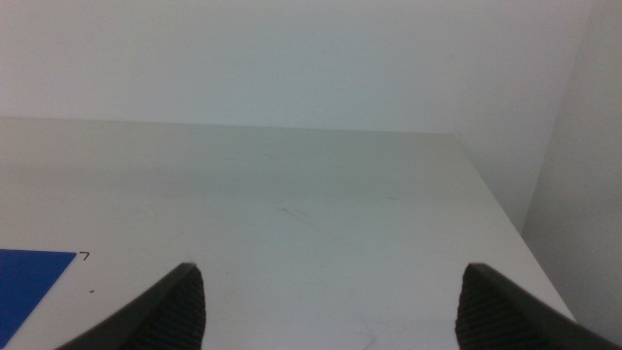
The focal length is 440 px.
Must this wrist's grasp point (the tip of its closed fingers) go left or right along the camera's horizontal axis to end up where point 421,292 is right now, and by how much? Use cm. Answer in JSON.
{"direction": "right", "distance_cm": 8.3}

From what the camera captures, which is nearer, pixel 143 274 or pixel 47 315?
pixel 47 315

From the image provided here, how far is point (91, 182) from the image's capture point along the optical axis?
0.499 metres

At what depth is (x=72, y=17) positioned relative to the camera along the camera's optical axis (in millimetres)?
596

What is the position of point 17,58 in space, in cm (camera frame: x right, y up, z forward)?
(-41.5, 16.3, 62.3)

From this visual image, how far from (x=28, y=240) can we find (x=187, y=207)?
0.466 ft

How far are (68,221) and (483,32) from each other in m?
0.560

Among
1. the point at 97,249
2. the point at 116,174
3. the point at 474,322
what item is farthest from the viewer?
the point at 116,174

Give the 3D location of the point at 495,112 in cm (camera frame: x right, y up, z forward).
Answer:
(27.6, 9.3, 66.4)

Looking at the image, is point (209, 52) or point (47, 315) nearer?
point (47, 315)

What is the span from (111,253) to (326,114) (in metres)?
0.376

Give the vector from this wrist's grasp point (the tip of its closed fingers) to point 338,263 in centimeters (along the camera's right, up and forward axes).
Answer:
(1.8, -4.8, 26.9)

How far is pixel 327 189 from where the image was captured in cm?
51.0

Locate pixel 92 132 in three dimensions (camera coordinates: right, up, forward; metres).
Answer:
(-0.311, 0.059, 0.629)

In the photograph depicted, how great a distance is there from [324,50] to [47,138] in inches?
15.66

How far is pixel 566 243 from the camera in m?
0.629

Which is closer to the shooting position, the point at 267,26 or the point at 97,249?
the point at 97,249

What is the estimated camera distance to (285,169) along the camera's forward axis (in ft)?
1.799

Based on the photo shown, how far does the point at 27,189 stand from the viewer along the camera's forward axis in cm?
48.0

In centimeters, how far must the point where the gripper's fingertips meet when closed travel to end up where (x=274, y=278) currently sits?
25.7

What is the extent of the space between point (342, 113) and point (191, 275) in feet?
1.886

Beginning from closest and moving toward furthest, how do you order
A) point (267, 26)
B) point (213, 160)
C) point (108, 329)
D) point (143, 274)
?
point (108, 329), point (143, 274), point (213, 160), point (267, 26)

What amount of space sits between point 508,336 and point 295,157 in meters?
0.497

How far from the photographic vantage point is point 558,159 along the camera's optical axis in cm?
65.8

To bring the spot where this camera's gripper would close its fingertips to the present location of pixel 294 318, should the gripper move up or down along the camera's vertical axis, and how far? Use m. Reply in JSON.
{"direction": "down", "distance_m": 0.076}

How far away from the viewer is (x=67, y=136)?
2.003ft

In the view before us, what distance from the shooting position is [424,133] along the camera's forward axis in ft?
2.236
